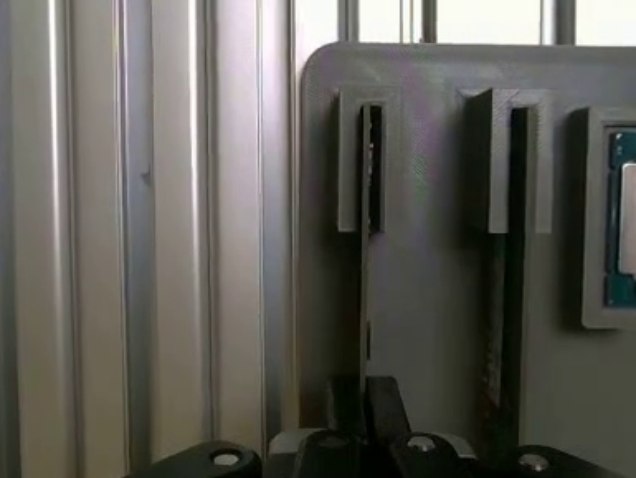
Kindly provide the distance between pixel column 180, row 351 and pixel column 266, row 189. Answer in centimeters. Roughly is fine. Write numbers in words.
five centimetres
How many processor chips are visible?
There is one processor chip visible.
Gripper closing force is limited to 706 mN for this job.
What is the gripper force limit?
706 mN
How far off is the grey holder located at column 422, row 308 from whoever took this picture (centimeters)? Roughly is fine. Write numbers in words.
eighteen centimetres
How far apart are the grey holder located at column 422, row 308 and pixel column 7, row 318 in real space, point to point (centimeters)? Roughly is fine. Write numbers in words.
twelve centimetres
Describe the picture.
A black gripper is at a thin upright board in a grey slotted holder, with a processor chip at the right edge and ribbed metallic profiles on the left.
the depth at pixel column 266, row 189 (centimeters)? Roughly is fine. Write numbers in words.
nineteen centimetres
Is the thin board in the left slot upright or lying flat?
Standing upright
